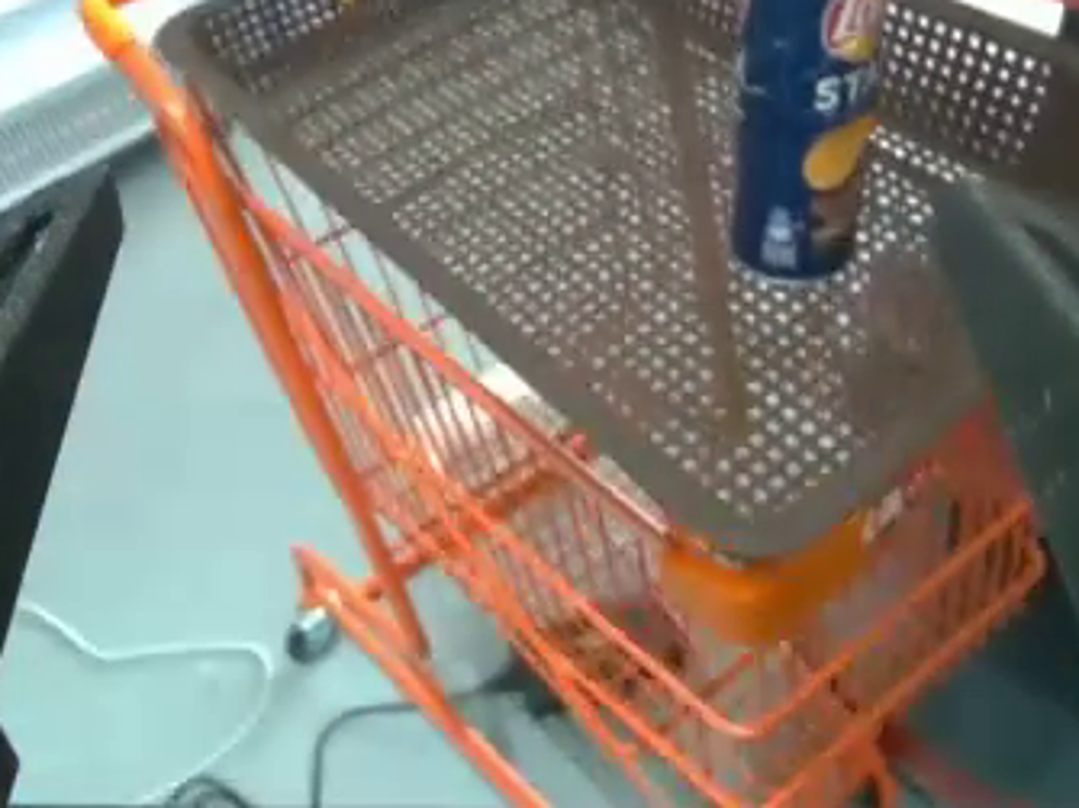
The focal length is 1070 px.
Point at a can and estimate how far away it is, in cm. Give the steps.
Pixel: (819, 94)
Endpoints: (741, 84), (872, 103)
Apparent size = sqrt((872 - 741)^2 + (103 - 84)^2) = 132 px
Physical size ≈ 5.7 cm
Depth = focal length * physical size / apparent size = 1070 * 5.7 / 132 = 46.2 cm
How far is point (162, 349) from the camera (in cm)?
146.1
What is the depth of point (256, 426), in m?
1.371
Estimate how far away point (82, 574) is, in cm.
126.2
